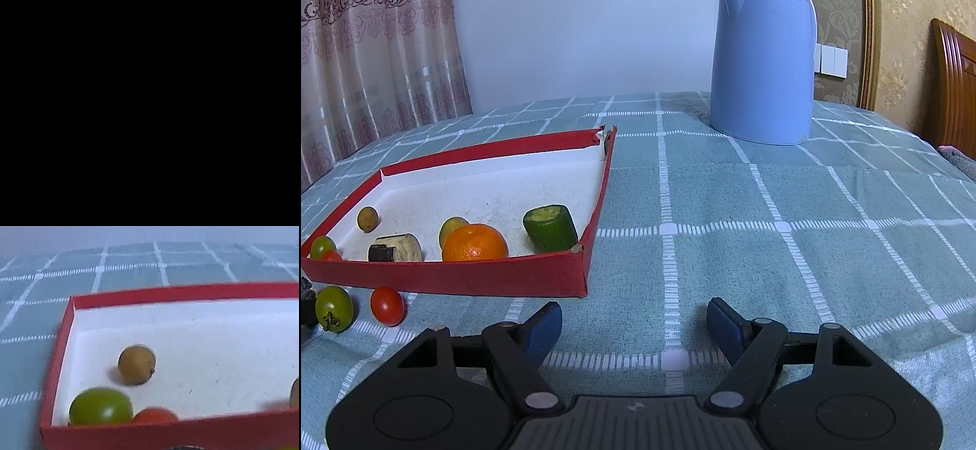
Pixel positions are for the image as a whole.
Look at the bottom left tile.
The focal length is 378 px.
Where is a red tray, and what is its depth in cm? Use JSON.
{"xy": [264, 436], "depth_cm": 19.1}
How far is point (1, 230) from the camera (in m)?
1.119
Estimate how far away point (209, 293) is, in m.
0.338
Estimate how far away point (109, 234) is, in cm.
110.2
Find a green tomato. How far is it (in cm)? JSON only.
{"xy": [99, 405], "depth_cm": 18.9}
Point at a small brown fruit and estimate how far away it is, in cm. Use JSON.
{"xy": [136, 363], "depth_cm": 24.6}
